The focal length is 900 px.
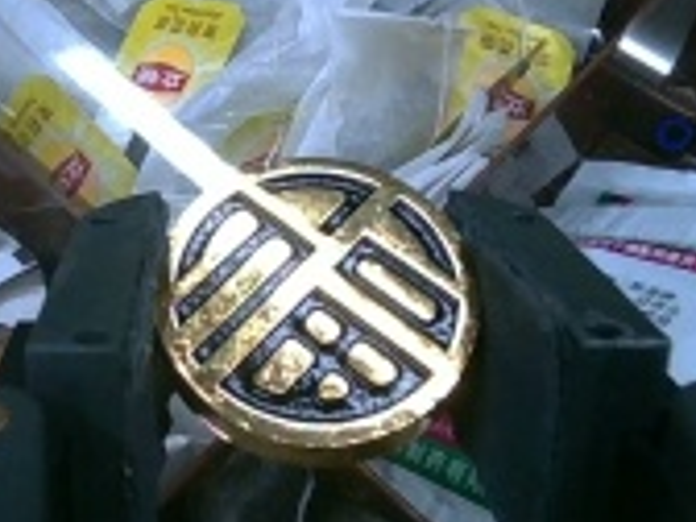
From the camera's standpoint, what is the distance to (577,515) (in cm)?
7.8

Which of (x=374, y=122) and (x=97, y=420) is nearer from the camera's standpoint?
(x=97, y=420)

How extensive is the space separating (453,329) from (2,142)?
10.4 cm

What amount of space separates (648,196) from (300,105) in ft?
0.247

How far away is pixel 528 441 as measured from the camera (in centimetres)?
8.1

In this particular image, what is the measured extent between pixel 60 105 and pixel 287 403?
0.111 meters

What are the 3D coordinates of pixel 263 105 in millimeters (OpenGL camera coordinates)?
(-16, 28, -163)

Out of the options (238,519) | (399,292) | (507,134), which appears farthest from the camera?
(507,134)

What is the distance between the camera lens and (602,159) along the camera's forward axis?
21.5cm

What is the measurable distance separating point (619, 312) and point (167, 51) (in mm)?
126

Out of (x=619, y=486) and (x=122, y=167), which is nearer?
(x=619, y=486)

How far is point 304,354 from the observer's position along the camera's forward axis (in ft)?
0.282

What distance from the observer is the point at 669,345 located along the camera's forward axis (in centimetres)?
7.4

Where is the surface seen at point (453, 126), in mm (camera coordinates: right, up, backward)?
(18, 24, -163)

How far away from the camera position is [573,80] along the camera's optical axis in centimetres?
17.4

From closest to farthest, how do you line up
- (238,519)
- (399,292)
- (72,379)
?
(72,379) → (399,292) → (238,519)

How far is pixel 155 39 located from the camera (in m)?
0.181

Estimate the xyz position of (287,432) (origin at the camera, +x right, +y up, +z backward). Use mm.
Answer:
(-6, -15, -81)

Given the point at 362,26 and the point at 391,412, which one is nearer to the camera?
the point at 391,412

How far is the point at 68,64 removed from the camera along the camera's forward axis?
17.2 centimetres

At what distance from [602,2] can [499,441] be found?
13.8 cm

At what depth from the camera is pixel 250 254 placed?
0.303 feet
